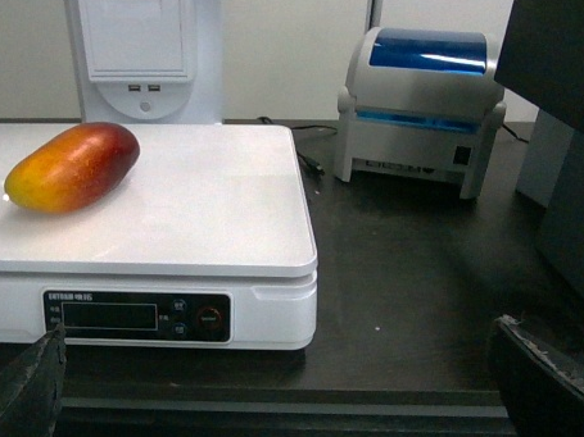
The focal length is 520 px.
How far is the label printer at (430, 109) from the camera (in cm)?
57.3
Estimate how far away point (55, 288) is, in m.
0.360
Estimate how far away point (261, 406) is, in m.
0.384
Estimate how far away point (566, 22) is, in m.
0.395
